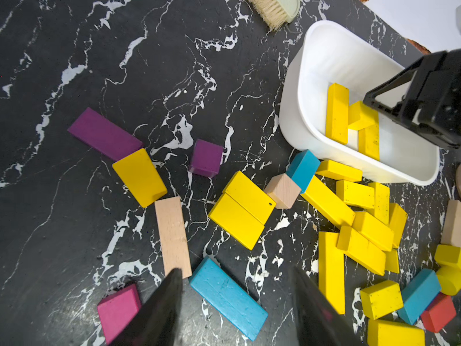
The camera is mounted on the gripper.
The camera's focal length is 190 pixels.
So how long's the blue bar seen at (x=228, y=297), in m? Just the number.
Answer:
0.090
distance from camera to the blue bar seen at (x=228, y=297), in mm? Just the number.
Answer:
198
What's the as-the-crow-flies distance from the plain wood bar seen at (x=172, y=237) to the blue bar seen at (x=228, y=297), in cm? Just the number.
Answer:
8.2
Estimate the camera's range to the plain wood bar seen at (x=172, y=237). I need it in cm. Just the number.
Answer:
19.2
